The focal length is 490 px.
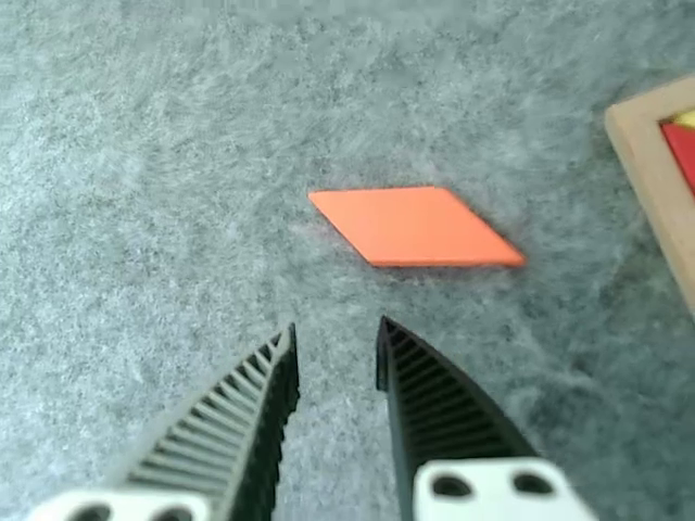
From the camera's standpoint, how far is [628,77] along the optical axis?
5.86 inches

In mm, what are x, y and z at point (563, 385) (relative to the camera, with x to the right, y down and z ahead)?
(61, 33, 137)

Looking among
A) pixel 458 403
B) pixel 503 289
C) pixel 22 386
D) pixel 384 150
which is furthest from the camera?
pixel 22 386

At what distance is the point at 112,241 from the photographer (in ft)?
0.645

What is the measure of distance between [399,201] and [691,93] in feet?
0.284

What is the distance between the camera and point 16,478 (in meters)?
0.186

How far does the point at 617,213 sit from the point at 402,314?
6.9 cm

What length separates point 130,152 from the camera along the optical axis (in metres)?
0.204

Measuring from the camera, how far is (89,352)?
188 millimetres

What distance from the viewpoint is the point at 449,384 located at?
0.329 feet

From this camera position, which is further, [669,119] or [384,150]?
[384,150]

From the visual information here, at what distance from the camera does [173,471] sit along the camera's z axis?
0.265 feet

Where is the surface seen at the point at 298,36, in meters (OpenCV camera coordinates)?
(-0.019, -0.089, 0.190)

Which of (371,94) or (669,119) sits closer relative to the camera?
(669,119)

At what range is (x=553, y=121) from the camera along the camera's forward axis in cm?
15.3

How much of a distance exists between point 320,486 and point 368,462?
0.017 meters

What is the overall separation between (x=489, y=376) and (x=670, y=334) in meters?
0.049

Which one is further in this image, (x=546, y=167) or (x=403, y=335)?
(x=546, y=167)

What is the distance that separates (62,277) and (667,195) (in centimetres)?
21.5

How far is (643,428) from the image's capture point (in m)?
0.130

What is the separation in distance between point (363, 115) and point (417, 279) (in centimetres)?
6.2

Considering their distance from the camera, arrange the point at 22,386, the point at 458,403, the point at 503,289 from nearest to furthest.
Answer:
the point at 458,403
the point at 503,289
the point at 22,386

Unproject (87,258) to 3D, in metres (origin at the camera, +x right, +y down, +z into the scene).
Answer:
(-0.105, -0.003, 0.199)
